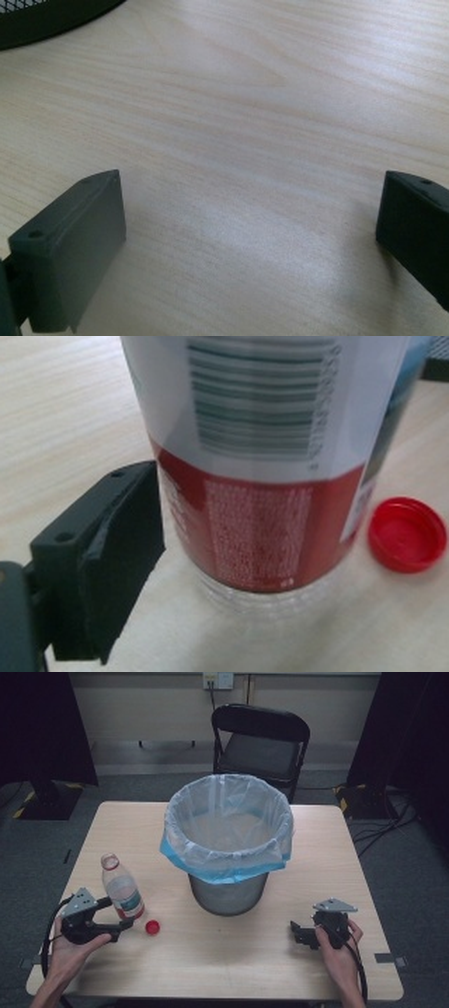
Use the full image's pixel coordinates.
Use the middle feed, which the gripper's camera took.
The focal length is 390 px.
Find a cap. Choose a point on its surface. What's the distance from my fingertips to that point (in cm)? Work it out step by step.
Where the fingertips would meet: at (303, 483), depth ≈ 11.4 cm
Cap: at (408, 535), depth ≈ 17.1 cm
Ahead = object depth - fingertip depth = 17.1 - 11.4 = 5.7 cm
Right of the fingertips ≈ 5.1 cm
Down from the fingertips ≈ 2.7 cm
Straight-line distance = √(ahead² + right² + down²) = √(5.7² + 5.1² + 2.7²) = 8.1 cm
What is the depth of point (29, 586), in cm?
6.3
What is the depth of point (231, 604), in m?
0.151
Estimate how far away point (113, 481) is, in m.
0.085
